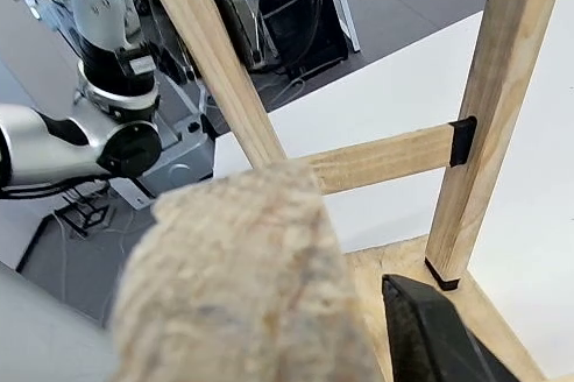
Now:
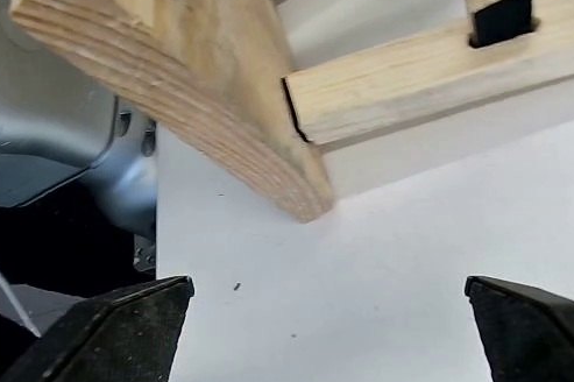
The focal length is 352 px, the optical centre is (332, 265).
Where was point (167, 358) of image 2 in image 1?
on the gripper
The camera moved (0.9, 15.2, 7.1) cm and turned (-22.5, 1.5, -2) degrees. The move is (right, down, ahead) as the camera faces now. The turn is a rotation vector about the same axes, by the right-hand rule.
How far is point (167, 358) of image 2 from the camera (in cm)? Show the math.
Same point in image 1: it moves with the camera, so can't triangulate
Estimated depth ≈ 8.6 cm
